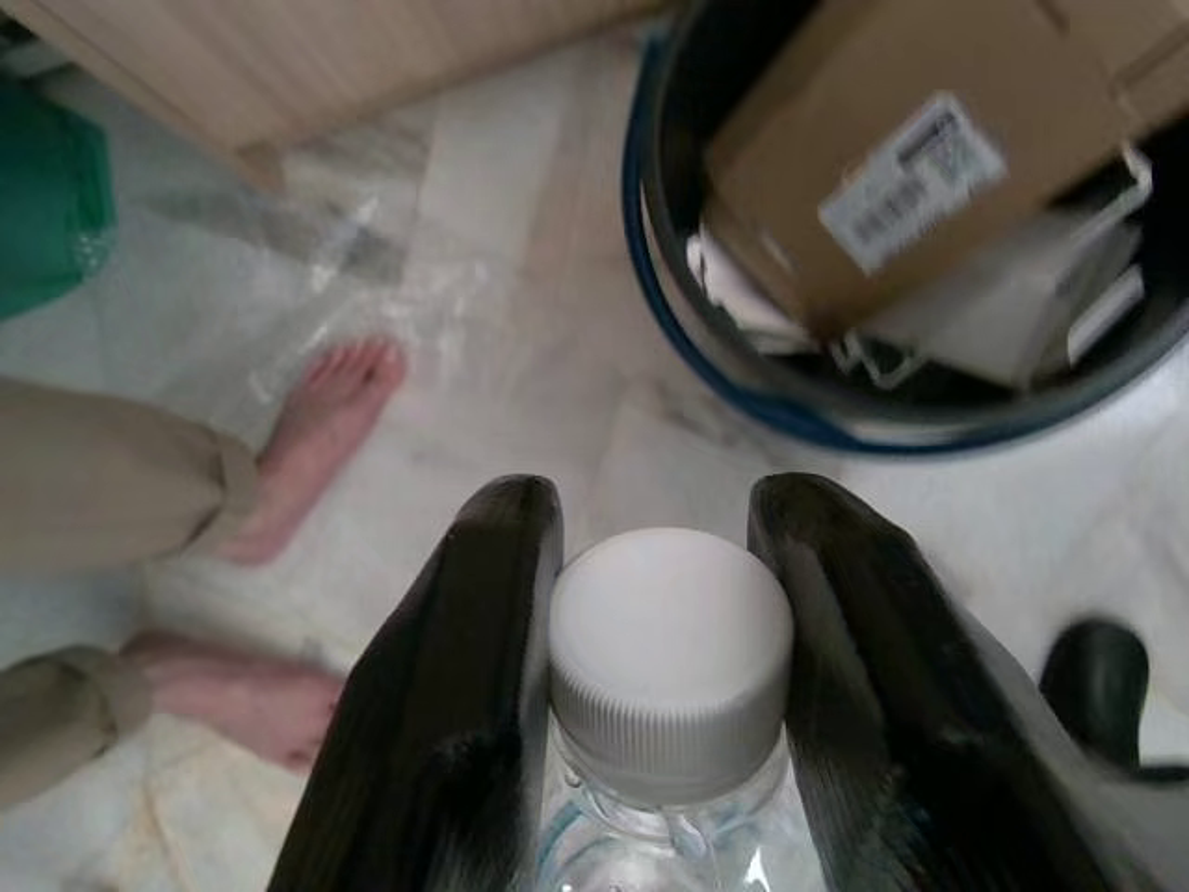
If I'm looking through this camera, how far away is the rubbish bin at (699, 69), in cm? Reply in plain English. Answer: The camera's distance to the rubbish bin at (699, 69) comes out to 41.9 cm.
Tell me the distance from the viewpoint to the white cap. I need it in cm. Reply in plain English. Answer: Measured from the camera, the white cap is 8.0 cm away.
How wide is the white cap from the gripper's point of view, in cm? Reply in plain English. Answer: To grasp the white cap, the gripper must open about 2.4 cm.
